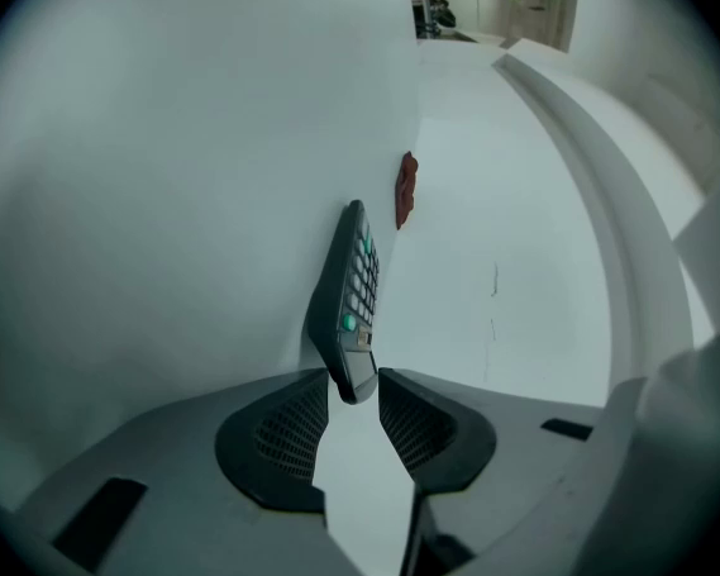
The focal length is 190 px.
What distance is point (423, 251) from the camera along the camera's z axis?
1.236 ft

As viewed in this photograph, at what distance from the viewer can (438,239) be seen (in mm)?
377

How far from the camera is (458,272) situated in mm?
349

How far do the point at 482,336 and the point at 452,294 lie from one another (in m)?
0.093

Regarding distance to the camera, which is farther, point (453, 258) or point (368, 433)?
point (453, 258)

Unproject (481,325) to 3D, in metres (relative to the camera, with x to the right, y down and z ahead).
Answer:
(0.217, 0.069, 0.310)

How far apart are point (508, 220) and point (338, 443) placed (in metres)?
0.567

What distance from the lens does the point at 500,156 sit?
413 mm

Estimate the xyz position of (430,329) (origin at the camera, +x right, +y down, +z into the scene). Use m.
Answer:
(0.126, 0.075, 0.329)

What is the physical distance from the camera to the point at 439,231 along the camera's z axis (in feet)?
1.255

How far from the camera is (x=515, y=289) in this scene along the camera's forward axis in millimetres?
314

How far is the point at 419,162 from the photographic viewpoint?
45.5 cm

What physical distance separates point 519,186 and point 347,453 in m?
0.704

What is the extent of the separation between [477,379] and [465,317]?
11.0cm

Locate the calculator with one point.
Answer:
(353,290)

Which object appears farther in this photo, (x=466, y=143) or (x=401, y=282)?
(x=466, y=143)

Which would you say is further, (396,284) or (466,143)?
(466,143)

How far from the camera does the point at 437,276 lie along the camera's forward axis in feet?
1.165
